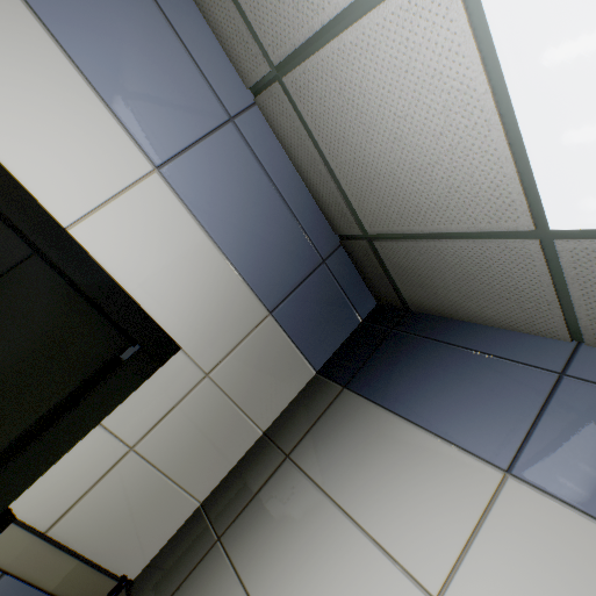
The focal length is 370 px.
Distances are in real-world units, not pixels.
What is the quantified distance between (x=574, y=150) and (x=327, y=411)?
5.59 feet

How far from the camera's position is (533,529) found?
4.07ft

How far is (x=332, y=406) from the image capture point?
86.3 inches

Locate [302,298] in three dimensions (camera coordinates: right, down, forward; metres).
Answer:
(0.04, 0.00, 2.38)

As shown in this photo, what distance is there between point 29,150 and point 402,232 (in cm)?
174

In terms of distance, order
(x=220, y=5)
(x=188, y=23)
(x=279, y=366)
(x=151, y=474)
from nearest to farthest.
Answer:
(x=220, y=5) → (x=188, y=23) → (x=151, y=474) → (x=279, y=366)

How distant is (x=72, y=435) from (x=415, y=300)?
195cm

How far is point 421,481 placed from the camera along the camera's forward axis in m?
1.57

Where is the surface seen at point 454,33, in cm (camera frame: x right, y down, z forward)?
(48, -82, 109)

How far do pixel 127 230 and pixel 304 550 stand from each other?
5.42ft

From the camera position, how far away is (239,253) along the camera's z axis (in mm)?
2125

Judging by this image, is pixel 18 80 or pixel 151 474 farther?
pixel 151 474

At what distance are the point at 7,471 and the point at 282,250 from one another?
165 centimetres

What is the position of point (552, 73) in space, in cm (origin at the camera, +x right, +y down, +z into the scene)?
(72, -63, 98)

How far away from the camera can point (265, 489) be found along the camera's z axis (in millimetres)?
2013

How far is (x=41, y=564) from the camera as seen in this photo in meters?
1.79

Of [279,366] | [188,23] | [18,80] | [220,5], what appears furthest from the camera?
[279,366]

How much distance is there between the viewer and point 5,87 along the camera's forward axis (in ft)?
4.99

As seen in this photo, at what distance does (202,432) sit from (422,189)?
1735 millimetres

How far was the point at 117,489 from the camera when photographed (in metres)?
1.96

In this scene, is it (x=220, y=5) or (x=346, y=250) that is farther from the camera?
(x=346, y=250)

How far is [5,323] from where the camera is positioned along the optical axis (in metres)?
1.73

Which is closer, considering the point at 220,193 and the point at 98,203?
the point at 98,203
